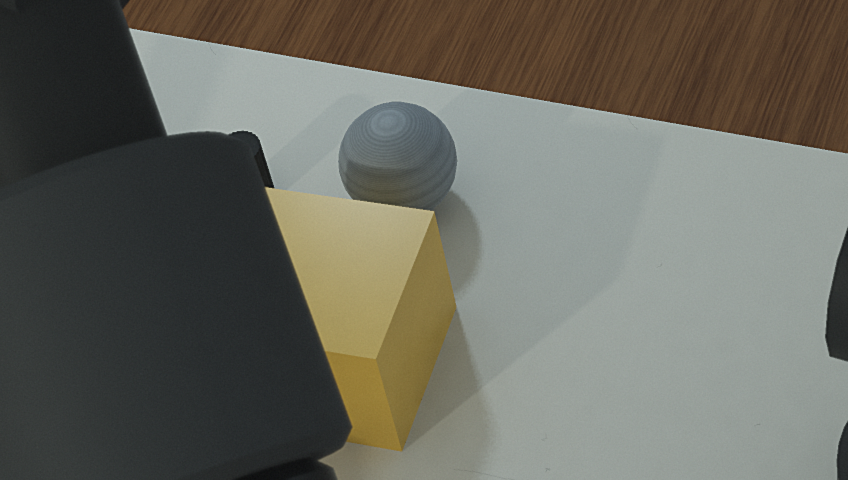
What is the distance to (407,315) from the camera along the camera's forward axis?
2.540 feet

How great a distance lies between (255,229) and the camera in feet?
1.555

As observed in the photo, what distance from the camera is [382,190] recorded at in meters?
0.827

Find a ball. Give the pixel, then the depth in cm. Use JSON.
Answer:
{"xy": [398, 157], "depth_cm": 82.3}

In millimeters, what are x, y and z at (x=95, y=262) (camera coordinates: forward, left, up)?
(454, 63, -4)

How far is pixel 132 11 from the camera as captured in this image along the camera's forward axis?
1874 millimetres

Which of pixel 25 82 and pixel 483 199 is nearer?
pixel 25 82

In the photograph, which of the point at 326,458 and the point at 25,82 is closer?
the point at 25,82

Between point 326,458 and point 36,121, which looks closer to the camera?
point 36,121

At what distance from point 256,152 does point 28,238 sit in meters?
0.396

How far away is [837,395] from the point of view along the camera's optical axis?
0.776 m

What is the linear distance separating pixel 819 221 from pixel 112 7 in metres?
0.394

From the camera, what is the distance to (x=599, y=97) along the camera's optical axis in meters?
1.735

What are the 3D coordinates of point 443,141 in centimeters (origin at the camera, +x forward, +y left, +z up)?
(83.3, -0.7, 3.5)

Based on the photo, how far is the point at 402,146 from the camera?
0.824m

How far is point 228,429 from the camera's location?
45.3 centimetres

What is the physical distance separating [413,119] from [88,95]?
0.359m

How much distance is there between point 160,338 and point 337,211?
1.121 feet
